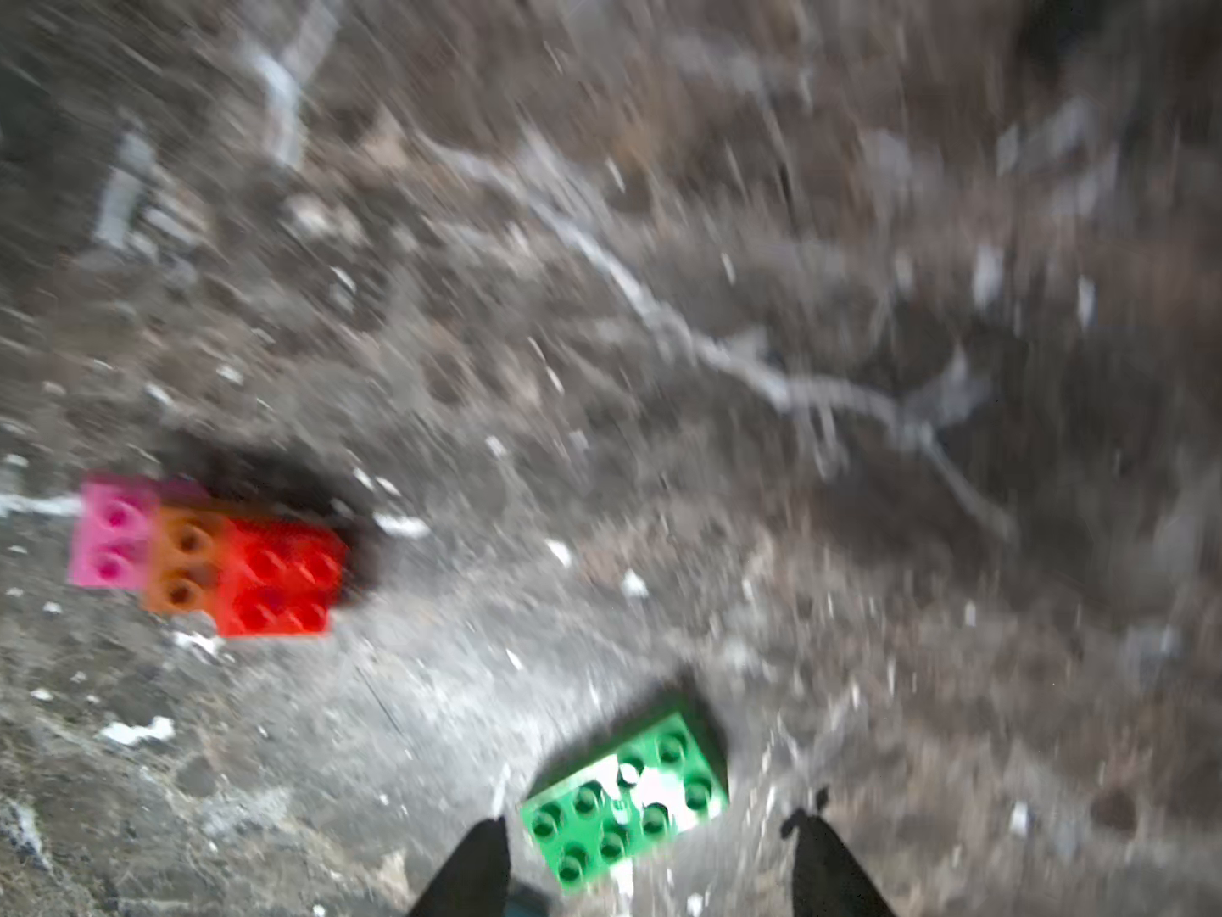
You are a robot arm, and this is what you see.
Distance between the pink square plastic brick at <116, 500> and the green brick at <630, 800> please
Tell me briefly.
Estimated: 0.187 meters.
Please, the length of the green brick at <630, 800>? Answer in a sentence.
It's about 0.066 meters long.
